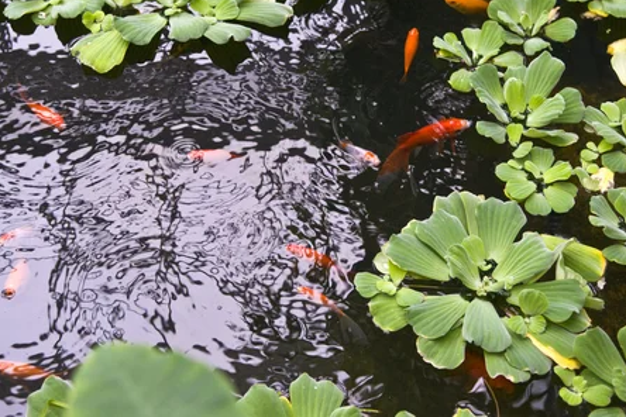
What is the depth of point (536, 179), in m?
2.074
